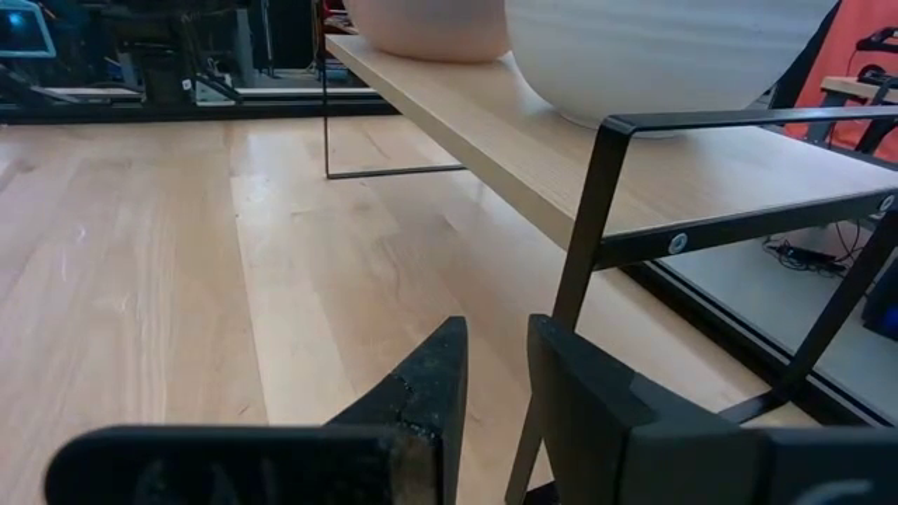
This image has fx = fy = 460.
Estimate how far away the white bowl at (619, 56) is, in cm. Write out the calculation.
Physical span: about 11.9 cm
Edges: (518, 63), (790, 63)
Apparent span = 790 - 518 = 272 px
Distance = focal length * physical span / apparent span = 460 * 11.9 / 272 = 20.1 cm
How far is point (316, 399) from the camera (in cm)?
24.9
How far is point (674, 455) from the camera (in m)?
0.048
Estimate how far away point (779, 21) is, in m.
0.178
